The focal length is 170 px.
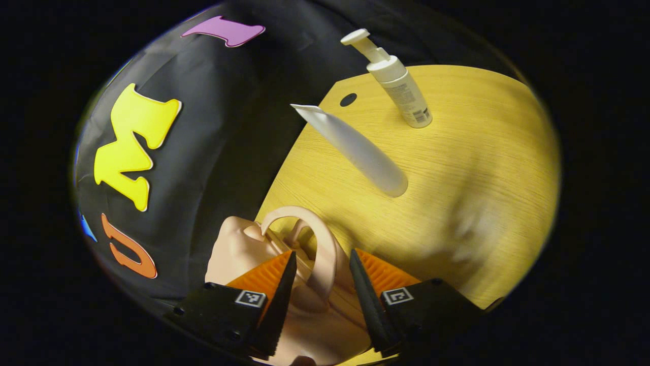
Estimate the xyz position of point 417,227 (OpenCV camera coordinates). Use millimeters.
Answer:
(117, 62, 172)

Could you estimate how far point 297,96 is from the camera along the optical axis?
43.2cm

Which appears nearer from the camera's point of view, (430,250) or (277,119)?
(430,250)

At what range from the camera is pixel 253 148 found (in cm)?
41.2

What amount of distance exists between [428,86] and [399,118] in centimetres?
12.6

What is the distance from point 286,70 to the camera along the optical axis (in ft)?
1.223

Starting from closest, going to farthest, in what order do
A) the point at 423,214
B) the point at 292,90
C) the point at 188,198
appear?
the point at 423,214 → the point at 188,198 → the point at 292,90

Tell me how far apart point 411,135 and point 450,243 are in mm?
194

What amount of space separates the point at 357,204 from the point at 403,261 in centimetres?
12.3

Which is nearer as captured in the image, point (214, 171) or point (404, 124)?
point (404, 124)

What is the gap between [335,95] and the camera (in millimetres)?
451

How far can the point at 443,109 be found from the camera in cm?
19.5

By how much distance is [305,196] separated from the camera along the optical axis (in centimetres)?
34.8

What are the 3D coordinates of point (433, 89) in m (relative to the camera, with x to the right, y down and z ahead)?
(0.221, -0.219, 0.213)

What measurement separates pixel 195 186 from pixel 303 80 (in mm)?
489

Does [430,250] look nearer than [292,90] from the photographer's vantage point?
Yes

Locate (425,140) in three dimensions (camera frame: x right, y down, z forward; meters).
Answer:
(0.158, -0.079, 0.208)

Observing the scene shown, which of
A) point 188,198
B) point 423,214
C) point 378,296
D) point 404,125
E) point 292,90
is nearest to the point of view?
point 378,296

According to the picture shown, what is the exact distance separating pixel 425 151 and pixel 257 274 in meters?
0.261

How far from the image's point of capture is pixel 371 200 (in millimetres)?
236

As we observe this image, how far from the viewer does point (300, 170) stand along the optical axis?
1.334ft

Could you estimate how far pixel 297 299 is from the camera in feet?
0.310

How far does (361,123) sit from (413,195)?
0.698 ft
